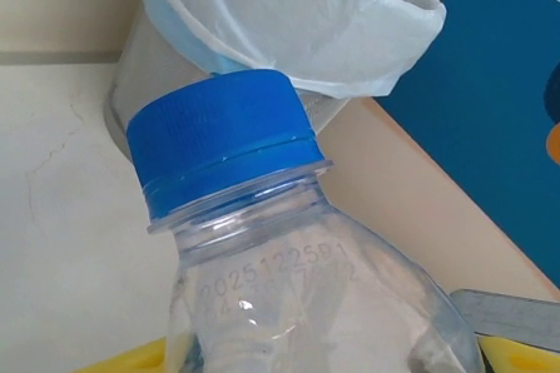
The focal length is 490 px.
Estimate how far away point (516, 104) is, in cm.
56.3
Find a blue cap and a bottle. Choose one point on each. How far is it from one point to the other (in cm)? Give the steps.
Blue cap: at (226, 130), depth ≈ 7.2 cm
Bottle: at (323, 362), depth ≈ 6.1 cm
Gap across the image ≈ 3.3 cm
Depth gap = 7.2 - 6.1 = 1.1 cm
Straight-line distance = sqrt(gap across the image^2 + depth gap^2) = sqrt(3.3^2 + 1.1^2) = 3.5 cm
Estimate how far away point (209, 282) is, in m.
0.068
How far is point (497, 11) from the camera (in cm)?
55.2
